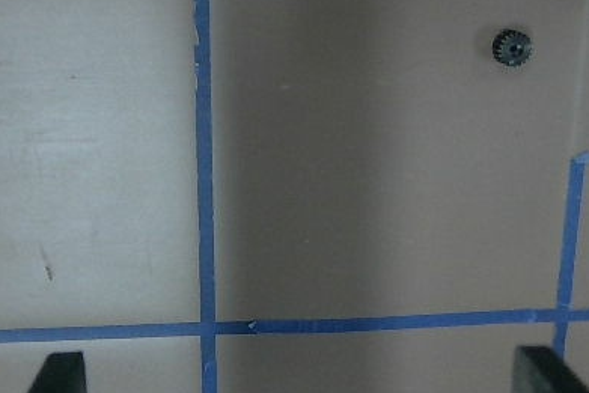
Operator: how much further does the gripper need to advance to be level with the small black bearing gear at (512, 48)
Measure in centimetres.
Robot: 27.0 cm
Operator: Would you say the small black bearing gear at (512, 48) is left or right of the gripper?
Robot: Right
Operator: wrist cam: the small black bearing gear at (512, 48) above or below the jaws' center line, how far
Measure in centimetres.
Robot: 6.8 cm up
